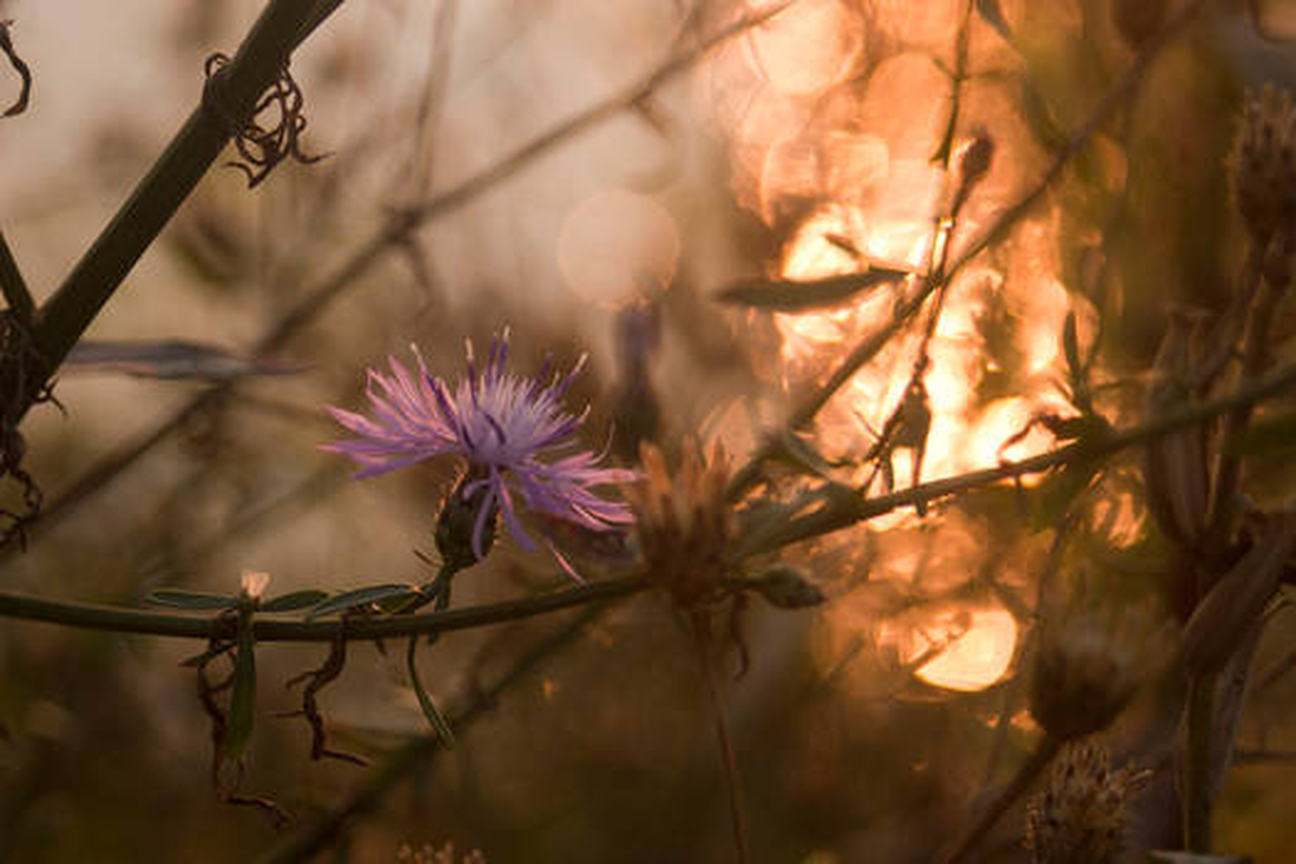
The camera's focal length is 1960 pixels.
wondering how long the narrow leaf at (169, 361) is My estimate is 0.7 inches.
Estimate how far from the lens the narrow leaf at (169, 361) is. Approximately 5.9 inches.
Estimate the actual length of the purple flower at (487, 443). My estimate is 1.0 inches.
The green leaf at (805, 290) — real length? That's around 0.6 inches.
